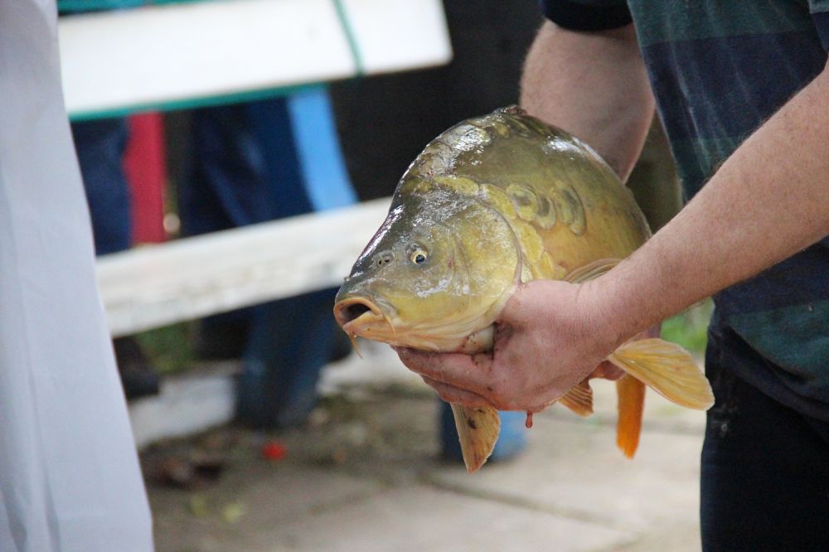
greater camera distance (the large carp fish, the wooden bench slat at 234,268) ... the wooden bench slat
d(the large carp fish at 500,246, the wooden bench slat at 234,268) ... 1.0 m
